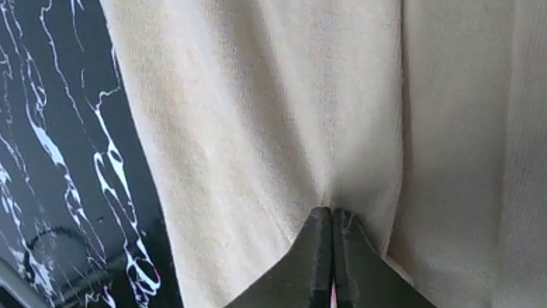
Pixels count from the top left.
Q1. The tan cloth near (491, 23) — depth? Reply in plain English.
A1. Maybe 0.102 m.

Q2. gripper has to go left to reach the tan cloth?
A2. no

